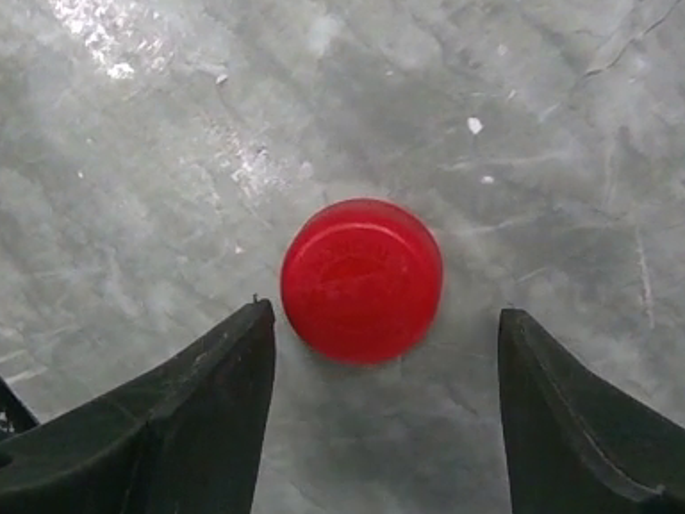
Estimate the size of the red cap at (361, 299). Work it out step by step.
Real size ~ 3.2 cm
Edge pixels: (361, 200), (361, 363)
Size in pixels = 363 - 200 = 163 px
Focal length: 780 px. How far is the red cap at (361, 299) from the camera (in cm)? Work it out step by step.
Depth = focal length * real size / size in pixels = 780 * 3.2 / 163 = 15.3 cm
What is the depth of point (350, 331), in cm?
15.0
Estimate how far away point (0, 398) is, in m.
0.17
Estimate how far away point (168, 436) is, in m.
0.09
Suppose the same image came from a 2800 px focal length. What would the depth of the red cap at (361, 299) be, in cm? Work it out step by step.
Depth = focal length * real size / size in pixels = 2800 * 3.2 / 163 = 55.0 cm
